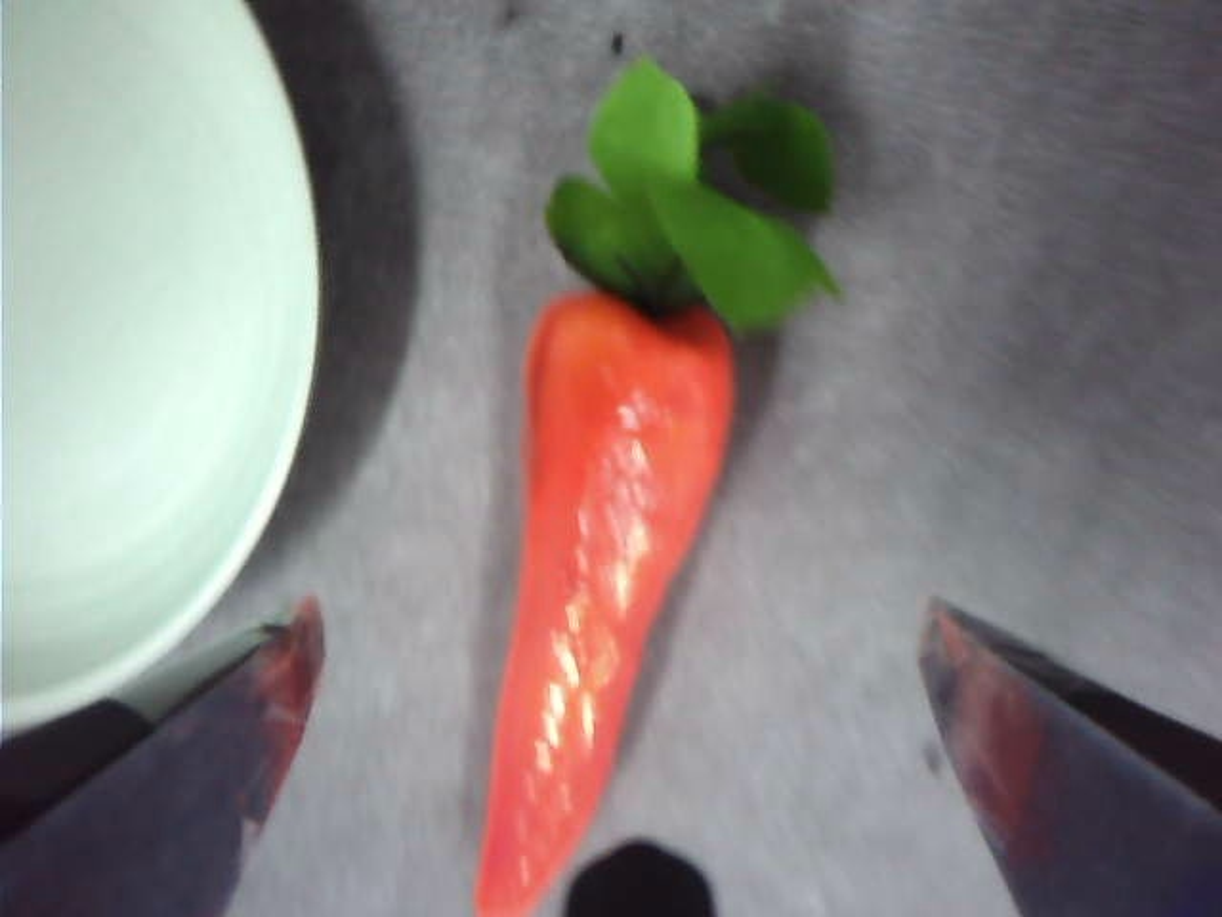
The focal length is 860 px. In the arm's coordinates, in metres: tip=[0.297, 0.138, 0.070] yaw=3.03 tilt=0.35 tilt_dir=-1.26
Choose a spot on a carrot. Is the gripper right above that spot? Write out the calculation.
Carrot: pixel (611, 514)
Going straight down, the gripper lands at: (651, 579)
Offset right in the picture ≈ -0.007 m
Offset up in the picture ≈ 0.013 m
Picture right, in the arm's axes = (cos(yaw), sin(yaw)) = (cos(3.03), sin(3.03)) = (-0.994, 0.111)
Picture up, in the arm's axes = (-sin(yaw), cos(yaw)) = (-0.111, -0.994)
Move = offset right × picture right + offset up × picture up = -0.007 × (-0.994, 0.111) + 0.013 × (-0.111, -0.994) = (0.006, -0.014) m
Target = tip + move = (0.297, 0.138) + (0.006, -0.014) = (0.303, 0.124) m
Length of the move = √(0.006² + (-0.014)²) = 0.015 m
Lined up (within 0.02 m)? 0.015 < 0.02, so yes
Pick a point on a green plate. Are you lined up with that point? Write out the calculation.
Green plate: pixel (134, 344)
Going straight down, the gripper lands at: (651, 579)
Offset right in the picture ≈ -0.129 m
Offset up in the picture ≈ 0.048 m
Picture right, in the arm's axes = (cos(yaw), sin(yaw)) = (cos(3.03), sin(3.03)) = (-0.994, 0.111)
Picture up, in the arm's axes = (-sin(yaw), cos(yaw)) = (-0.111, -0.994)
Move = offset right × picture right + offset up × picture up = -0.129 × (-0.994, 0.111) + 0.048 × (-0.111, -0.994) = (0.123, -0.062) m
Target = tip + move = (0.297, 0.138) + (0.123, -0.062) = (0.420, 0.076) m
Length of the move = √(0.123² + (-0.062)²) = 0.138 m
Lined up (within 0.02 m)? 0.138 ≥ 0.02, so no
